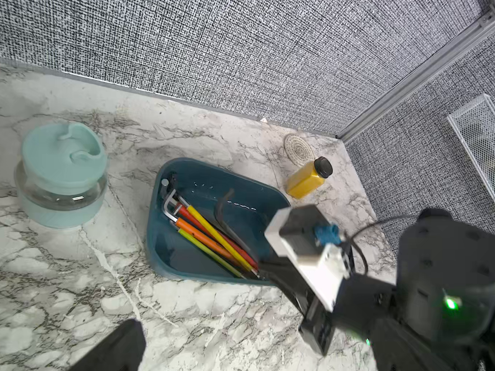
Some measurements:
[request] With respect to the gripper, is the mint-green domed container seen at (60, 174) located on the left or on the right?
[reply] left
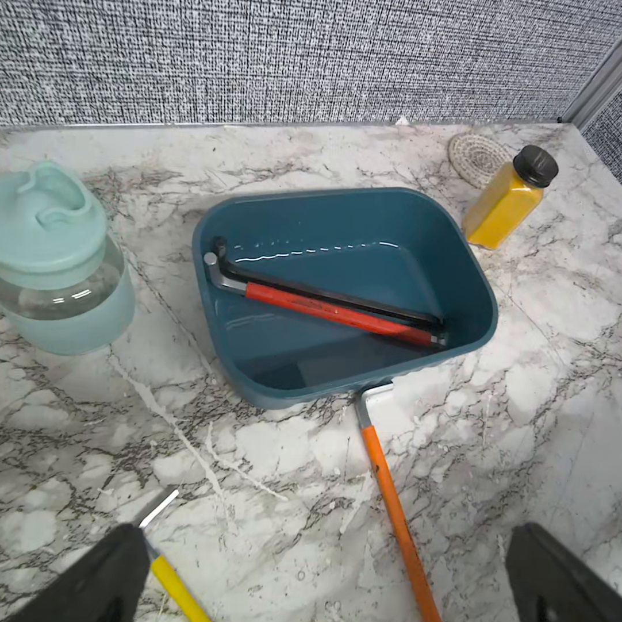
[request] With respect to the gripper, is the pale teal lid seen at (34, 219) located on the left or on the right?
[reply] left
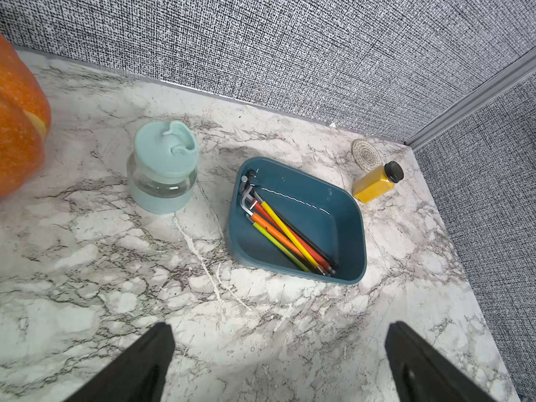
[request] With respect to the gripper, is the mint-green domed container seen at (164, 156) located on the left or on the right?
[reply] left
